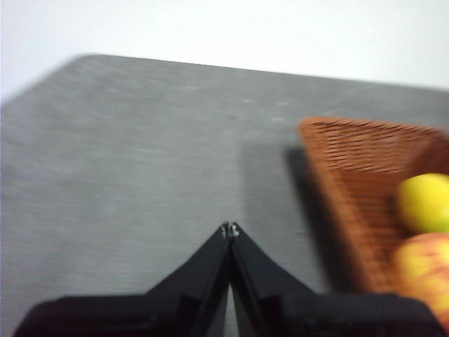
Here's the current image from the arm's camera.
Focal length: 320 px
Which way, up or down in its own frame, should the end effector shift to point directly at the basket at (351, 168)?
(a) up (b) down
(b)
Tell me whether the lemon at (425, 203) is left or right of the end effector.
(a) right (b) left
(a)
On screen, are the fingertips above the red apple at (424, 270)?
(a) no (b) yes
(b)
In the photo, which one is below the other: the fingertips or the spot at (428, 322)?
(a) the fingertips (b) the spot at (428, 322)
(b)
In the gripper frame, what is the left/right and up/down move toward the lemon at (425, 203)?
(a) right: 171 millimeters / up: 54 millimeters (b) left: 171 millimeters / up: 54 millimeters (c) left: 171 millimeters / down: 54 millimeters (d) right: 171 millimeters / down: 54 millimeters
(d)
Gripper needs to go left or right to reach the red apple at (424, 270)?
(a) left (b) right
(b)
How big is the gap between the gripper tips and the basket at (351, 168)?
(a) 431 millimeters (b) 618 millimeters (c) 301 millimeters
(c)
